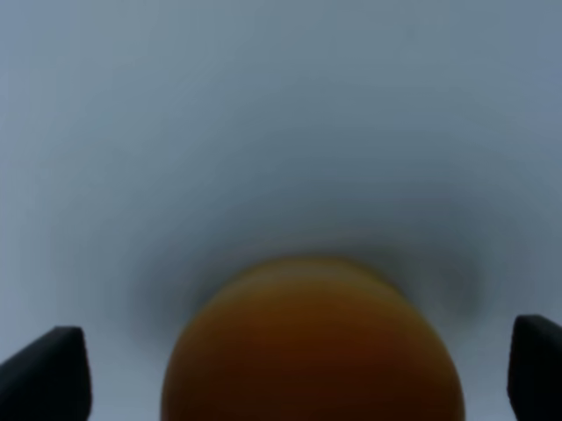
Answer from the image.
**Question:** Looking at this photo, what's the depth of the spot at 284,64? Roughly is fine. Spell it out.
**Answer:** Five inches

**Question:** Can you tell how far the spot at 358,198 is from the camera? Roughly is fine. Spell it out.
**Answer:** Five inches

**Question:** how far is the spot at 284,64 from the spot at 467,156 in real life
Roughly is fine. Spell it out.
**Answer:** Two inches

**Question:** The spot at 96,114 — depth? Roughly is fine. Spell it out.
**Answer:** Five inches

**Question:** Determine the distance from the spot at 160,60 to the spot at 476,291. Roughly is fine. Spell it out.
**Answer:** Four inches

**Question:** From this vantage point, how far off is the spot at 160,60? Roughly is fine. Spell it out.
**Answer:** Five inches

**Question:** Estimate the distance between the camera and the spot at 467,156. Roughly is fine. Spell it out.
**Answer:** Five inches

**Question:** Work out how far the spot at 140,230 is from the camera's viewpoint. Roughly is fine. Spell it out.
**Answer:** Five inches

